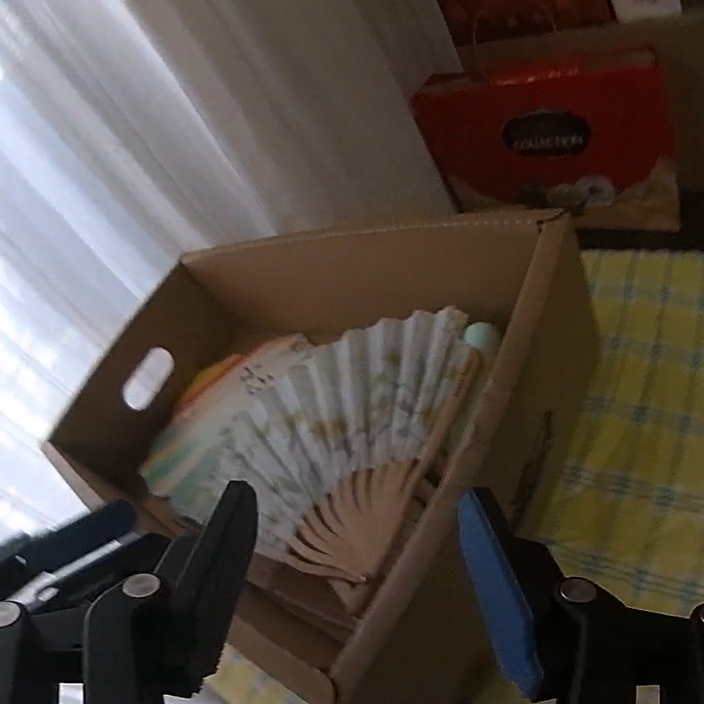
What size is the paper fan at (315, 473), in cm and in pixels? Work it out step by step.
Real size ≈ 17.7 cm
Endpoints: (274, 558), (393, 319)
Size in pixels = √((393 - 274)² + (558 - 319)²) = 267 px
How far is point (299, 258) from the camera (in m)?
0.367
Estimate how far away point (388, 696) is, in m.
0.145
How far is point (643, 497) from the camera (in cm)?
22.6
